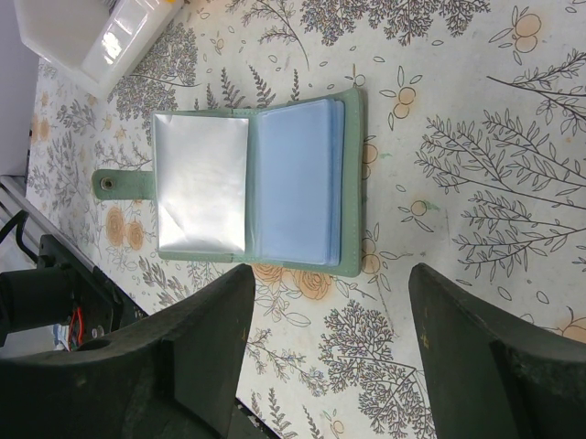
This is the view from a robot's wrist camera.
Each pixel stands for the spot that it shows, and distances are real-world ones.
Query: How far are the point at (348,156) and the point at (111,245) from each other?
Result: 302mm
Query: Which has the lower depth value, the point at (195,107) or the point at (495,169)?
Result: the point at (495,169)
Query: Find the depth of the point at (111,245).
Result: 421mm
Query: Depth of the point at (491,409) from the viewer?
Result: 69mm
Query: Work out whether the point at (348,156) or the point at (454,222) is the more distant one.
Result: the point at (348,156)
